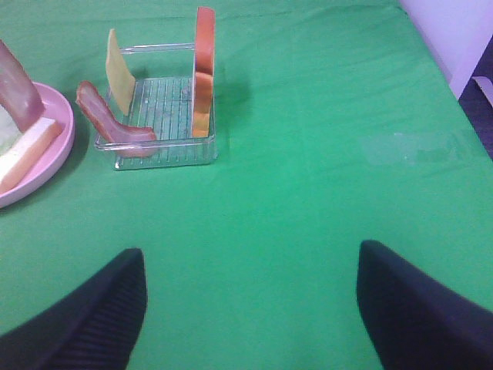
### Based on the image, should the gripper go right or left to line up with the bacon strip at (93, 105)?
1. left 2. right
1

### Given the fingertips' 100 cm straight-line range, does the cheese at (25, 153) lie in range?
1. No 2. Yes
2

